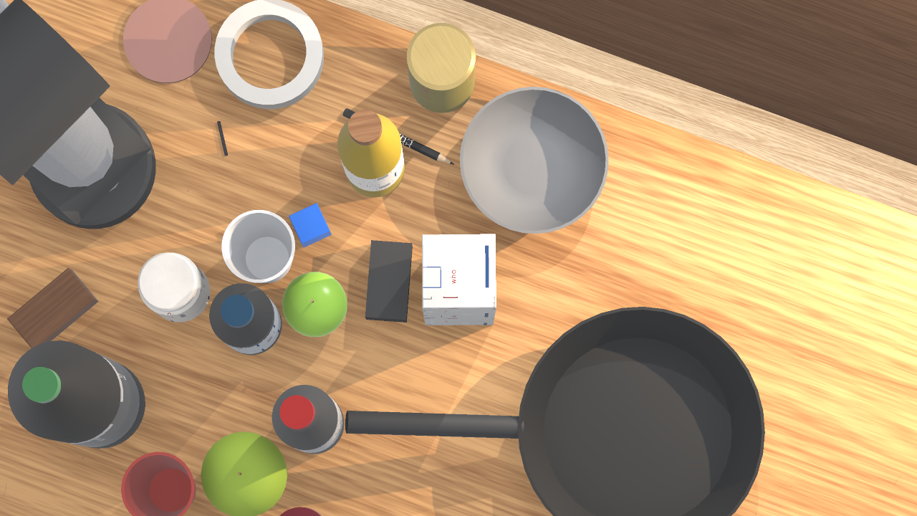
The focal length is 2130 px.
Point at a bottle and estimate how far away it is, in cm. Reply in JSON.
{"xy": [308, 419], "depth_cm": 188.3}
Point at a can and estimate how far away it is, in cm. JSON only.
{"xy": [441, 67], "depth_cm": 203.2}
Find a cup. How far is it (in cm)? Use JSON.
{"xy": [157, 486], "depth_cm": 210.1}
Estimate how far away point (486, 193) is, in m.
2.125
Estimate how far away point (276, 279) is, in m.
2.078
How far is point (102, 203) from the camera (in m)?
2.104
